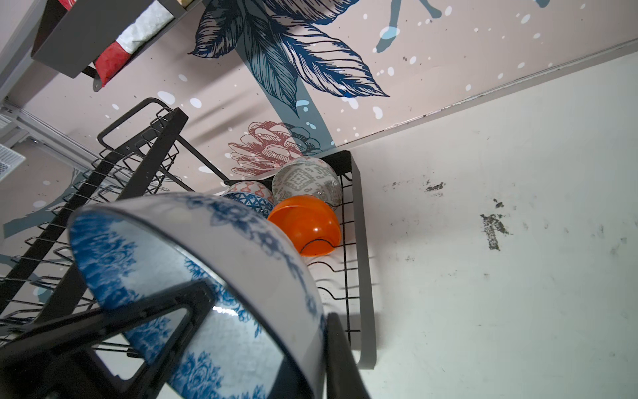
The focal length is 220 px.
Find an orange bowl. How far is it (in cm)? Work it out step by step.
Pixel: (302, 215)
Endpoints: (285, 199), (333, 250)
Size in the image = √((333 − 285)² + (250 − 199)²) = 70 px
Actual size ≈ 11.0 cm
Depth = focal length × actual size ÷ size in the image = 220 × 11.0 ÷ 70 = 34.6 cm
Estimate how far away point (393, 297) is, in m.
0.295
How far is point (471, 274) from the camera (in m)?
0.269
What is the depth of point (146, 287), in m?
0.121
